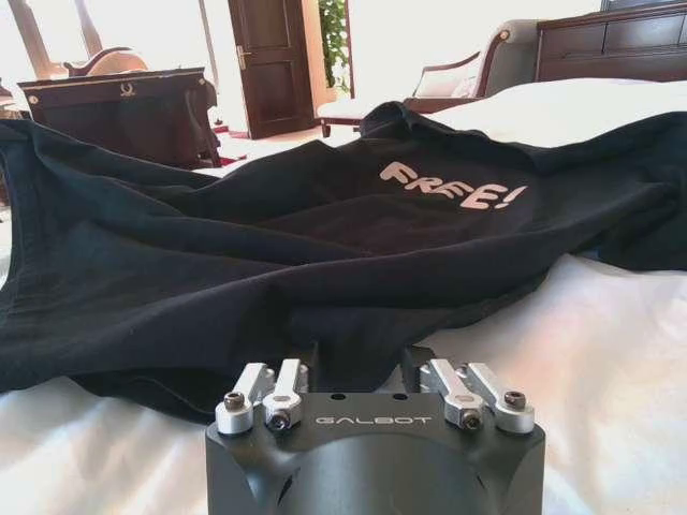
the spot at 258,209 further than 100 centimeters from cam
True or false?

False

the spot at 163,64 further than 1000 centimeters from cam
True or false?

False

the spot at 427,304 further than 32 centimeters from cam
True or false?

False

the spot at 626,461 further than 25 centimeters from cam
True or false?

False

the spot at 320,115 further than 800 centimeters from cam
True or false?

False

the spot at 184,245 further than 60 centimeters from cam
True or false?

False

